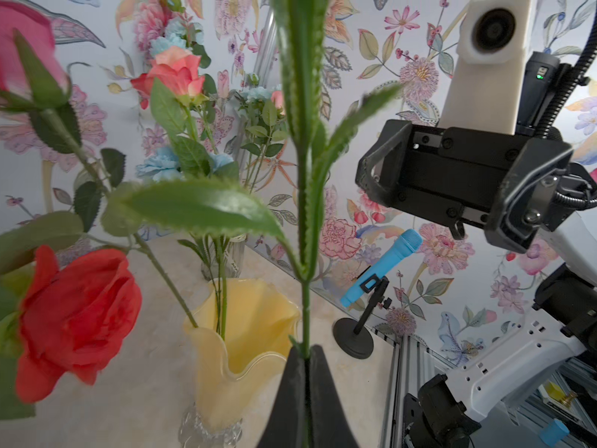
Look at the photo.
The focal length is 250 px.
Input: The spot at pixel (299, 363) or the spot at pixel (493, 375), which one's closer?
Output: Should be the spot at pixel (299, 363).
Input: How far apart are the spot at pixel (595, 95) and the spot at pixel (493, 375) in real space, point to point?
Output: 0.578m or so.
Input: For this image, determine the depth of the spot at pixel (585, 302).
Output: About 0.336m from the camera.
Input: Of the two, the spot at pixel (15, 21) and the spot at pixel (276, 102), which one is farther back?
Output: Probably the spot at pixel (276, 102).
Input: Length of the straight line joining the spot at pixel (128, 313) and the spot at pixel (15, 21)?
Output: Roughly 0.180m in a straight line.
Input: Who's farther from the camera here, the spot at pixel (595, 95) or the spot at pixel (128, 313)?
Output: The spot at pixel (595, 95) is farther.
